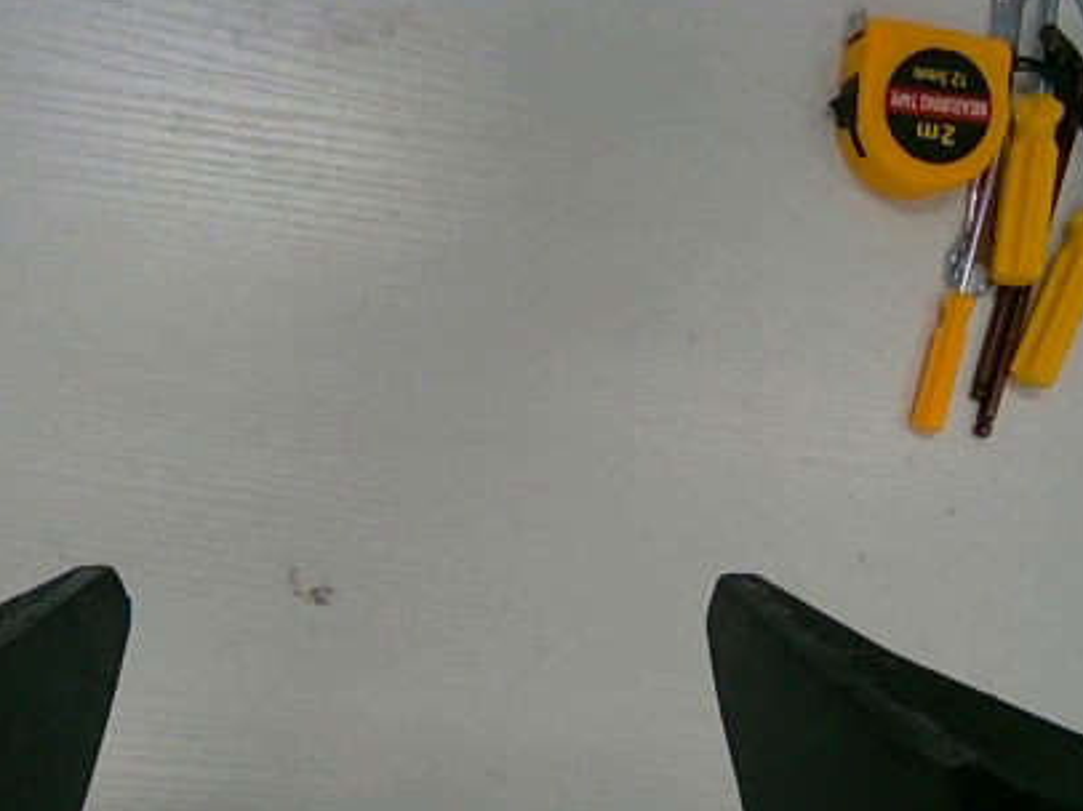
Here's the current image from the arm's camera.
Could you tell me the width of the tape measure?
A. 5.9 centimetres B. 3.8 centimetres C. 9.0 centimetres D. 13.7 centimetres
A. 5.9 centimetres
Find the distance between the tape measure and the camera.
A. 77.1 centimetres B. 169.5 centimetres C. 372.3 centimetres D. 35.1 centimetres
D. 35.1 centimetres
